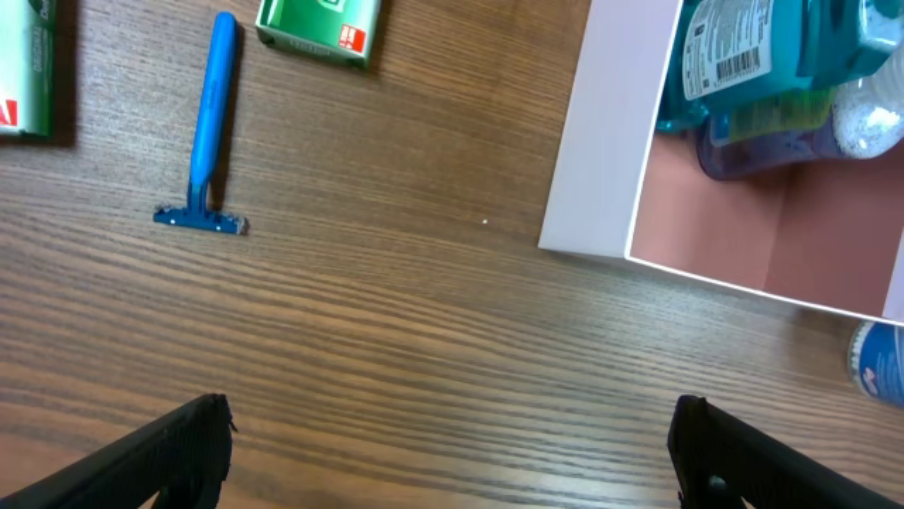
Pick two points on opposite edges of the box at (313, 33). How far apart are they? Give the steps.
Physical size ≈ 5.9 cm
Endpoints: (259, 33), (375, 33)
Apparent size = 375 - 259 = 116 px
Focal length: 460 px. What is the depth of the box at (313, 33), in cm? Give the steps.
Depth = focal length · physical size / apparent size = 460 · 5.9 / 116 = 23.4 cm
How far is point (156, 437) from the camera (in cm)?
7.3
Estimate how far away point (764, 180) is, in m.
0.34
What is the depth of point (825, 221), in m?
0.31
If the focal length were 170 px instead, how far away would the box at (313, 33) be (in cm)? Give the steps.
Depth = focal length · physical size / apparent size = 170 · 5.9 / 116 = 8.6 cm
